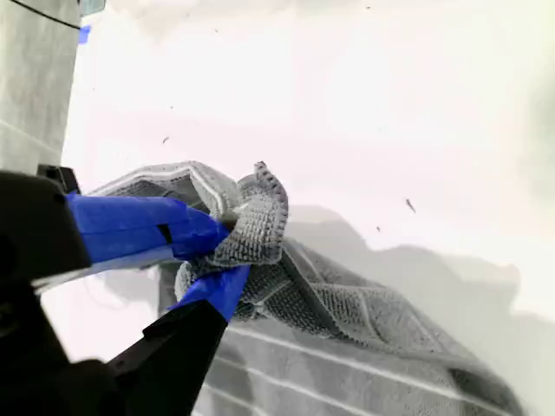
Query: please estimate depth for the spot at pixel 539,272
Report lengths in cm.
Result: Somewhere near 16.6 cm.
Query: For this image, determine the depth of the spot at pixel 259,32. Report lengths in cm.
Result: 28.7 cm from the camera.
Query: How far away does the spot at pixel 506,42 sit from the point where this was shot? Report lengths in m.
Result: Close to 0.176 m.
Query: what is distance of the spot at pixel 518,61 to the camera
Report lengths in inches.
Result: Roughly 6.8 in.
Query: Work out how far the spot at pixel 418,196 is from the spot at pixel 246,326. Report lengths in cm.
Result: Straight line: 16.5 cm.
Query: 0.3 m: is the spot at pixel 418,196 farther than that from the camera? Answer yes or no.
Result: no
